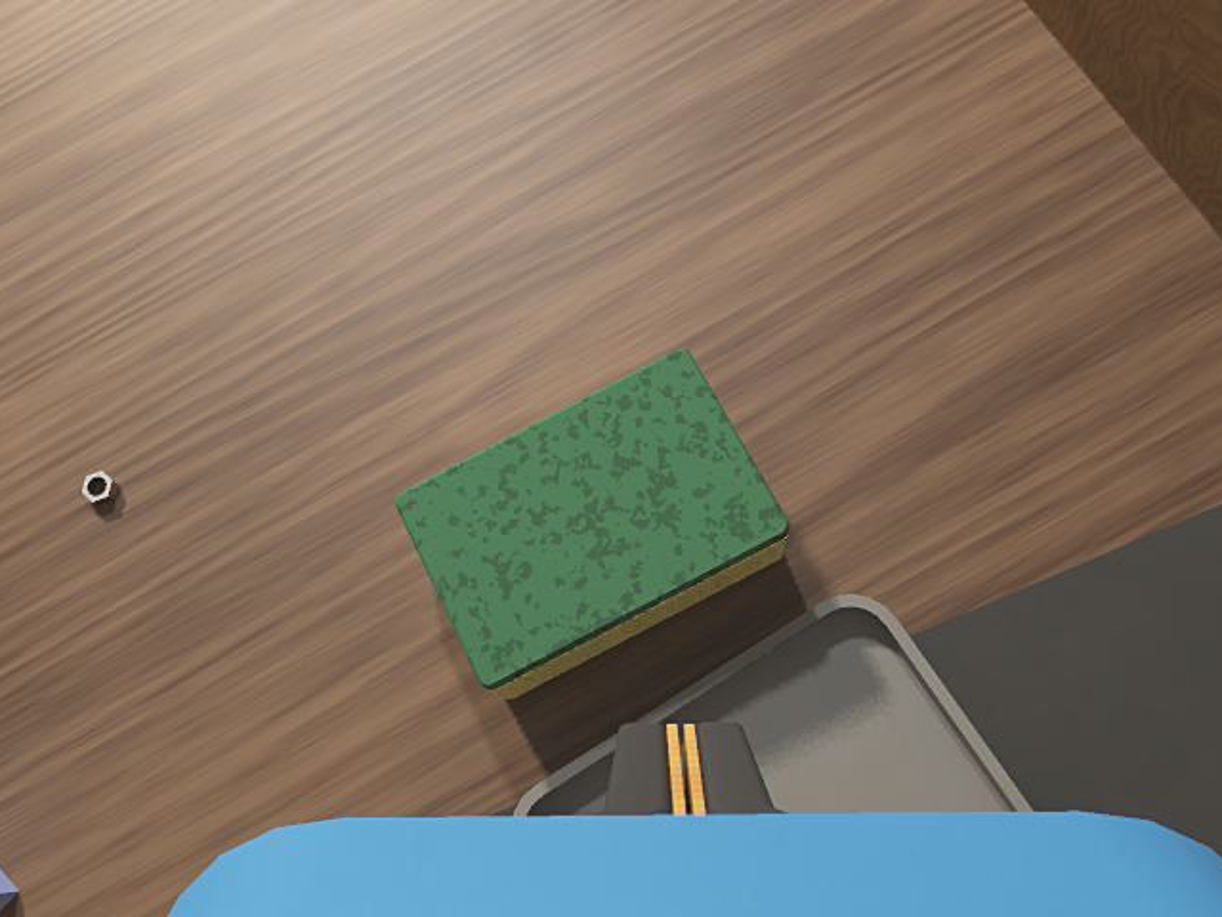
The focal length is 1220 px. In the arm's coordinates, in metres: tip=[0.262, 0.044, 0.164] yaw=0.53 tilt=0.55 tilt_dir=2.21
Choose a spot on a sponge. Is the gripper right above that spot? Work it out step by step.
Sponge: pixel (592, 524)
Where the gripper would land: (700, 794)
Offset right in the picture ~ -0.027 m
Offset up in the picture ~ 0.074 m
Picture right, in the arm's axes = (cos(yaw), sin(yaw)) = (cos(0.53), sin(0.53)) = (0.863, 0.506)
Picture up, in the arm's axes = (-sin(yaw), cos(yaw)) = (-0.506, 0.863)
Move = offset right * picture right + offset up * picture up = -0.027 * (0.863, 0.506) + 0.074 * (-0.506, 0.863) = (-0.061, 0.050) m
Target = tip + move = (0.262, 0.044) + (-0.061, 0.050) = (0.201, 0.094) m
Distance to move = sqrt((-0.061)**2 + 0.050**2) = 0.079 m
Lined up (within 0.02 m)? 0.079 >= 0.02, so no
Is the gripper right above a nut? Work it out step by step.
Nut: pixel (94, 482)
Where the gripper would land: (700, 794)
Offset right in the picture ~ -0.200 m
Offset up in the picture ~ 0.103 m
Picture right, in the arm's axes = (cos(yaw), sin(yaw)) = (cos(0.53), sin(0.53)) = (0.863, 0.506)
Picture up, in the arm's axes = (-sin(yaw), cos(yaw)) = (-0.506, 0.863)
Move = offset right * picture right + offset up * picture up = -0.200 * (0.863, 0.506) + 0.103 * (-0.506, 0.863) = (-0.225, -0.012) m
Target = tip + move = (0.262, 0.044) + (-0.225, -0.012) = (0.037, 0.032) m
Distance to move = sqrt((-0.225)**2 + (-0.012)**2) = 0.225 m
Lined up (within 0.02 m)? 0.225 >= 0.02, so no
